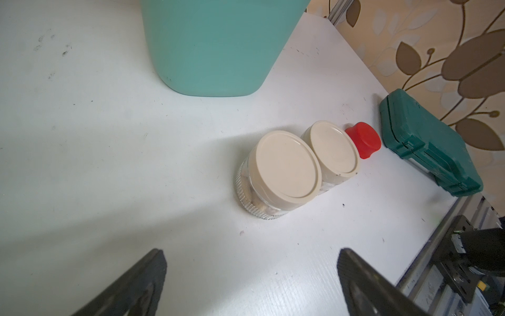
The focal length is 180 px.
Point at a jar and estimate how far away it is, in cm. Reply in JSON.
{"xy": [277, 180], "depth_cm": 17.0}
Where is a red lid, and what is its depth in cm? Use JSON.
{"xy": [362, 133], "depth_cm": 35.0}
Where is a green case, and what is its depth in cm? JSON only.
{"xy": [416, 135], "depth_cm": 37.8}
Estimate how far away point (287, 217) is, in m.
0.236
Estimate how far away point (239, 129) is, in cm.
27.2
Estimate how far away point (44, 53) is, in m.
0.211
